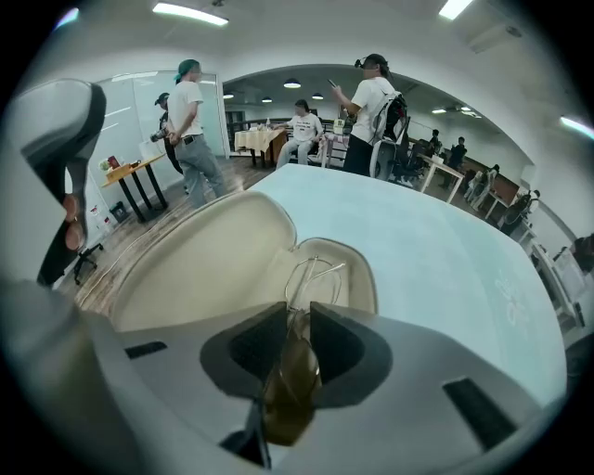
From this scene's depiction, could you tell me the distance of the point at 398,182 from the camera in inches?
87.41

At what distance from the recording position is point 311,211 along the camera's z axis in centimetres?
25.8

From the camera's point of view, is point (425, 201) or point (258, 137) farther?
point (258, 137)

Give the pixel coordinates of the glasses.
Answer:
(292, 391)

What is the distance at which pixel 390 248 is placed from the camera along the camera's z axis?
19.9 cm

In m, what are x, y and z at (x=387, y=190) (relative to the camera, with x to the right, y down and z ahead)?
(0.253, -0.125, 0.342)

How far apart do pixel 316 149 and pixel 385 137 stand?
1.219 metres

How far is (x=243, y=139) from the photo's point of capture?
2077mm

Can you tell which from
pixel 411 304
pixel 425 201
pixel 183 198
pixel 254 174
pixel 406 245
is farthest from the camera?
pixel 254 174

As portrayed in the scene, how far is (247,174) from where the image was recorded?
2.415 m

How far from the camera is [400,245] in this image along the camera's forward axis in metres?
0.204

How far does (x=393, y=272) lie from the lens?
16.9 cm

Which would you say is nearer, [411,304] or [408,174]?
[411,304]

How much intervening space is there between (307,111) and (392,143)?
134.1cm

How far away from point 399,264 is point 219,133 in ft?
14.965

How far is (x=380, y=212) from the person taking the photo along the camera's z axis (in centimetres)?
26.5

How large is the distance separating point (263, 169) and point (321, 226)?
2.853m

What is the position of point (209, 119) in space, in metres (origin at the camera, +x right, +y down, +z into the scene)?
(-2.247, -2.985, 2.620)
